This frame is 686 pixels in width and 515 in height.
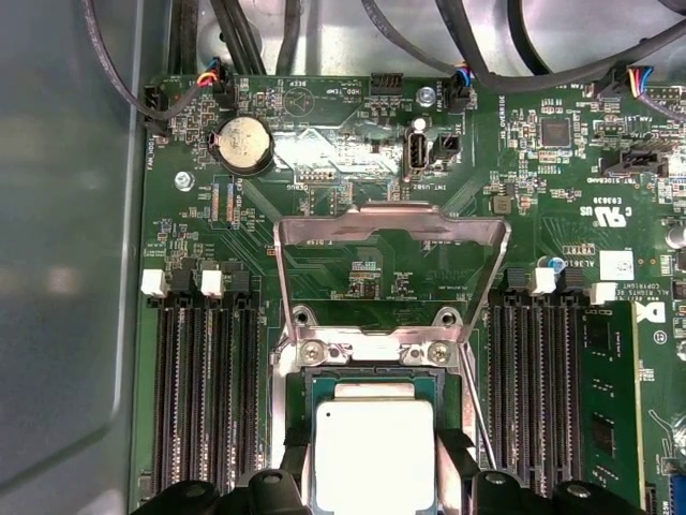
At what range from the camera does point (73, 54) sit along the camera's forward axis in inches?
4.94

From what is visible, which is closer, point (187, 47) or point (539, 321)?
point (539, 321)

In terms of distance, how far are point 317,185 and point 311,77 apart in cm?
4.4

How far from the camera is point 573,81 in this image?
0.165m

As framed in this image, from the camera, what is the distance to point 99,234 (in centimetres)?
14.1

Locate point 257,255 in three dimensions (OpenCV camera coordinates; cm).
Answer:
(-3.3, -0.3, 16.3)

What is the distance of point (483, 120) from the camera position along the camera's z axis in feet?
0.553

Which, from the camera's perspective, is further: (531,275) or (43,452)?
(531,275)

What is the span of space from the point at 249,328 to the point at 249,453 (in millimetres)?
46

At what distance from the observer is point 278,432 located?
0.514 feet

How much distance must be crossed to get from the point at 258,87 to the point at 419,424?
0.142 m

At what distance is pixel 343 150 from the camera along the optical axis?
16.7 cm

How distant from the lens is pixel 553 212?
16.5cm

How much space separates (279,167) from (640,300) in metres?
0.150

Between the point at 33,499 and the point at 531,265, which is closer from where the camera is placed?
the point at 33,499

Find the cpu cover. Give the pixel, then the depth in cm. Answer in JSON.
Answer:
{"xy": [390, 221], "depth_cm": 16.3}

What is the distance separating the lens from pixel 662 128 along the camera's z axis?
0.553 ft

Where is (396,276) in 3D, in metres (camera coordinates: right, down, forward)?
(0.020, 0.005, 0.163)
